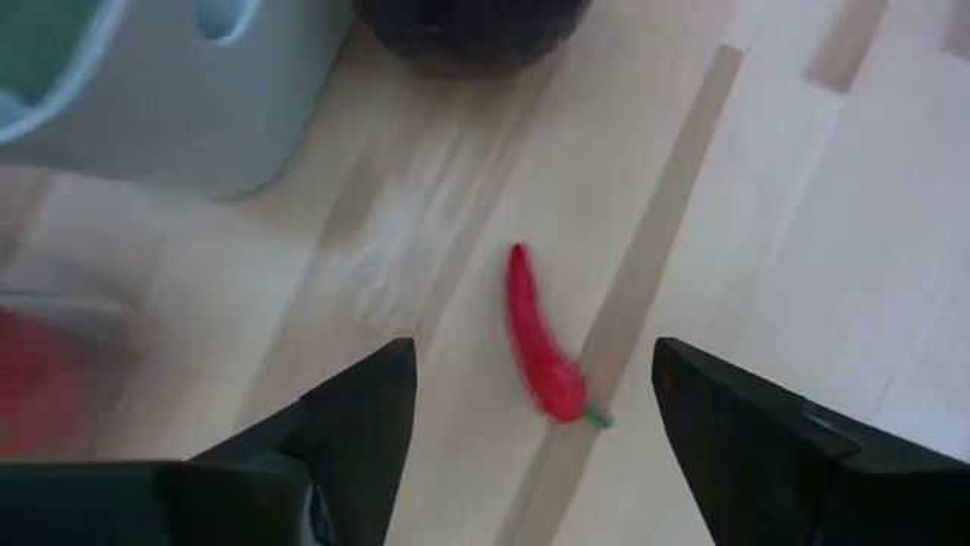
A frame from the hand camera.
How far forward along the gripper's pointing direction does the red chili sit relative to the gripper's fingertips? approx. 3.4 centimetres
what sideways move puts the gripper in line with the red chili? right by 0.5 centimetres
